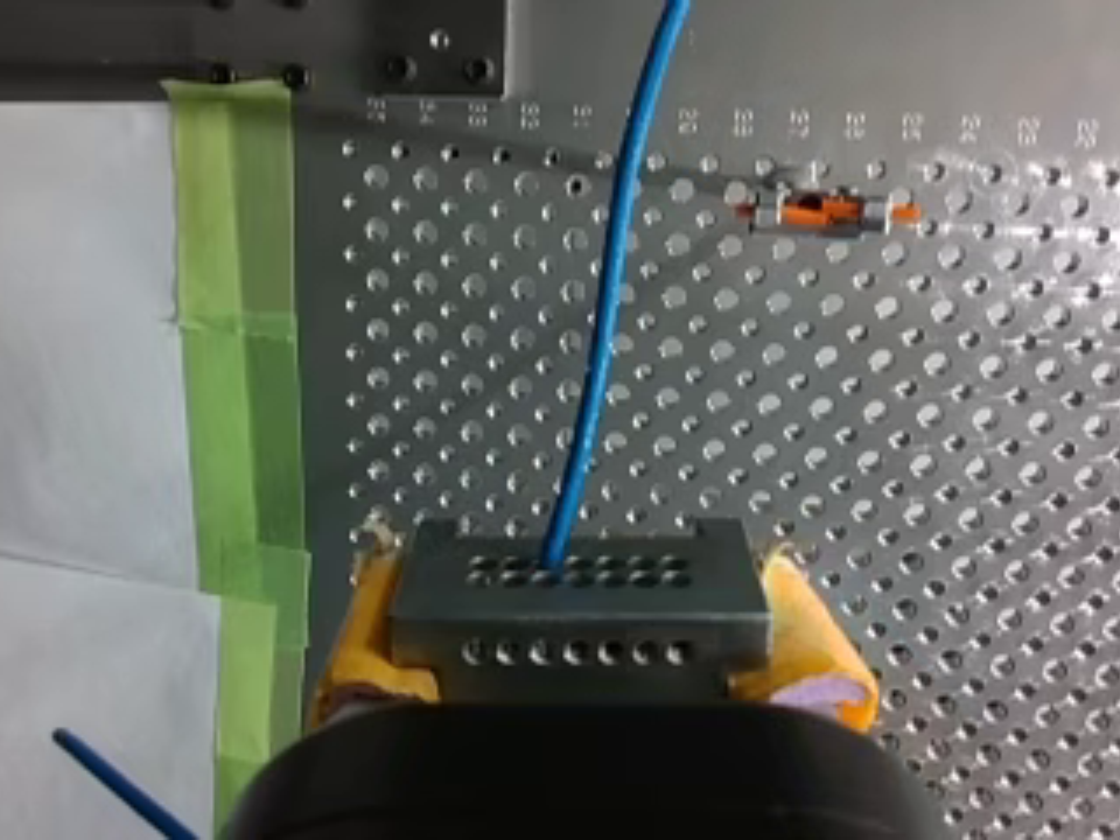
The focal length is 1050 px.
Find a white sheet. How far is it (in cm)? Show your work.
Location: (1, 393)
Endpoints: (5, 106), (5, 551)
Span in the image = 551 - 106 = 445 px
Actual span ~ 19.6 cm
Depth = focal length * actual span / span in the image = 1050 * 19.6 / 445 = 46.2 cm
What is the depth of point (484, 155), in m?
0.406
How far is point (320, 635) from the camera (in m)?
0.470
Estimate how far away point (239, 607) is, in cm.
47.2
